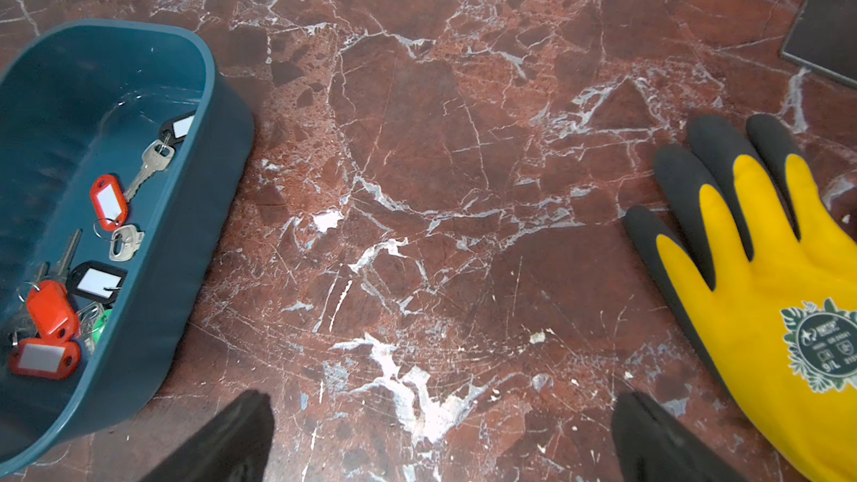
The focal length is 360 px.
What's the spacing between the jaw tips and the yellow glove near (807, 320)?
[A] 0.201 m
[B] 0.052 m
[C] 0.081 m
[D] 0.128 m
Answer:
A
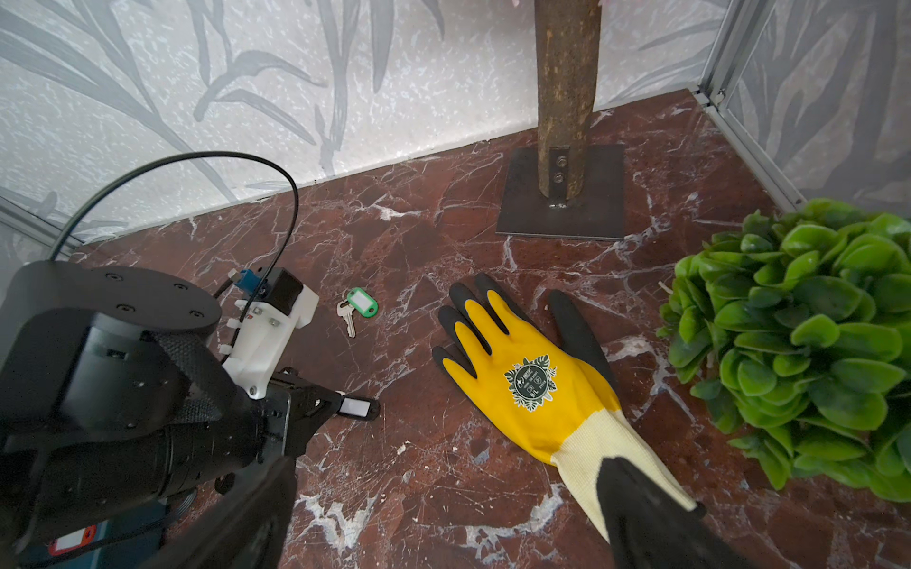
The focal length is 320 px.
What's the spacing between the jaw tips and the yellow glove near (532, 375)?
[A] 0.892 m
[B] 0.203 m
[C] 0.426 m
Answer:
B
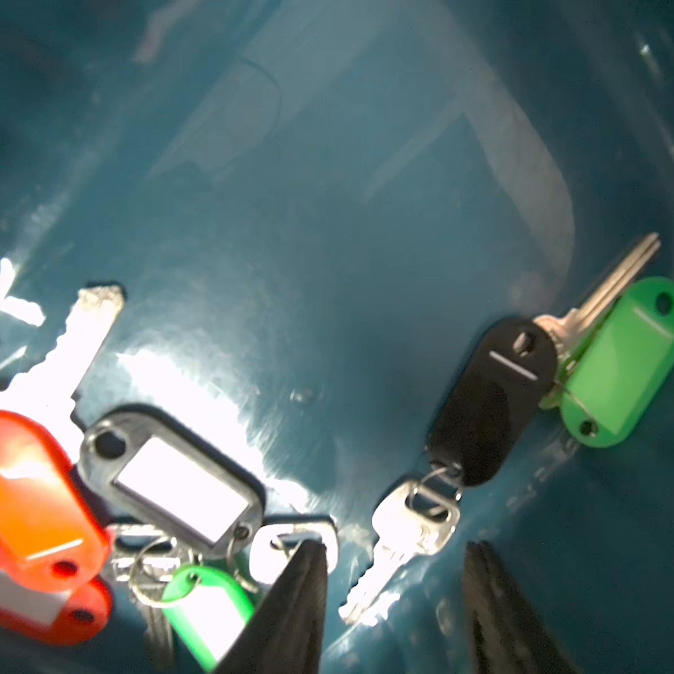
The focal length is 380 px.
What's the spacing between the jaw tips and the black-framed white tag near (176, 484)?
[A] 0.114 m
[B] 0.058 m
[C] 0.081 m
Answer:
B
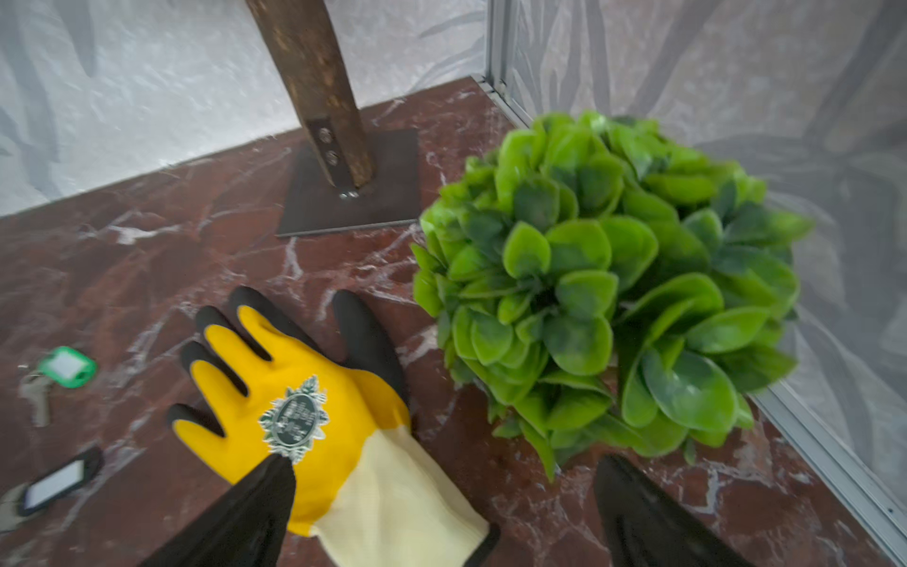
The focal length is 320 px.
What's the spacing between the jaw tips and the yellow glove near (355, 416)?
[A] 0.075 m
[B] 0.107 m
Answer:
B
